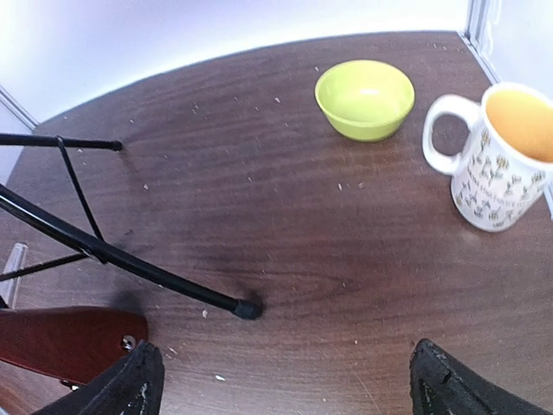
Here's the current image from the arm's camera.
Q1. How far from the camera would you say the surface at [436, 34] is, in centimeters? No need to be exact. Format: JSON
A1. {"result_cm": 41}

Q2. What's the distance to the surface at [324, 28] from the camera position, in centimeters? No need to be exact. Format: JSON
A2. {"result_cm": 47}

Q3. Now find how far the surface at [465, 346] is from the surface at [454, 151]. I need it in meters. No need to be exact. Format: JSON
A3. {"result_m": 0.22}

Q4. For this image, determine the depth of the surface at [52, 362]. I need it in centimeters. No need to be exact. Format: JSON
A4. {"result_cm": 16}

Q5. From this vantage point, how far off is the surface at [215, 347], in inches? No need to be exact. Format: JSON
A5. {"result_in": 10}

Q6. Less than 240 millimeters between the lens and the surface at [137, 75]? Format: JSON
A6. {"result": false}

